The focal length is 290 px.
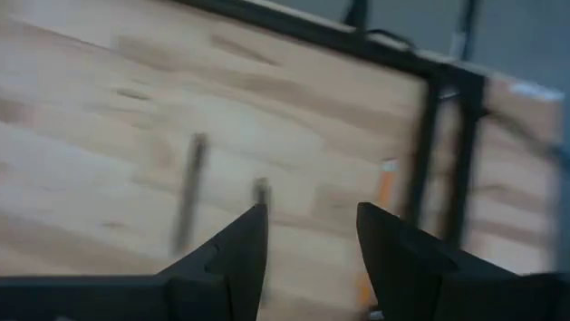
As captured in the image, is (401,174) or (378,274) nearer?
(378,274)

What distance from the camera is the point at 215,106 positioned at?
14.72 inches

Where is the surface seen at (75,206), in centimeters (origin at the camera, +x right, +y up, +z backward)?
(-23.9, -5.2, -33.1)

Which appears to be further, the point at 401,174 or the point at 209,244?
the point at 401,174

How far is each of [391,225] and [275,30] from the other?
38.1 centimetres

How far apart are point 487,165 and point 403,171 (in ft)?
0.349

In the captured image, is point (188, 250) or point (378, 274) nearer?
point (378, 274)

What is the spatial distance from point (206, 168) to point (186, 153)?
3.0cm

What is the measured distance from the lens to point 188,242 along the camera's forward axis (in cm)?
33.2

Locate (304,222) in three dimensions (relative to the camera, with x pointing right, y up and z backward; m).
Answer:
(0.023, -0.074, -0.349)

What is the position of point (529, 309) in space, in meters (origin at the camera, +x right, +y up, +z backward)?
(0.033, -0.020, -0.040)

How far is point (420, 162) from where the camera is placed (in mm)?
368

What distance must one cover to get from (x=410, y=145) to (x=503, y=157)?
0.391 ft

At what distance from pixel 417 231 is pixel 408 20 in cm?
43.1

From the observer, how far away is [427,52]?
1.317ft

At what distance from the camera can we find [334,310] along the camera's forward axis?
328 mm

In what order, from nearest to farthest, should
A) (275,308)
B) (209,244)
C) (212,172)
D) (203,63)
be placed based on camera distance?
(209,244) < (275,308) < (212,172) < (203,63)

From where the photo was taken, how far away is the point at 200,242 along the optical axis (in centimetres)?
33.4

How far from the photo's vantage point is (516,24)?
17.63 inches

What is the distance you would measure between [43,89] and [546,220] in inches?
25.72

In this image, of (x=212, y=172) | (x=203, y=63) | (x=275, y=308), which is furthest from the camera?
(x=203, y=63)

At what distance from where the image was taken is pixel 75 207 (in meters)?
0.331

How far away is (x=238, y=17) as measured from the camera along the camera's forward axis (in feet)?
1.328
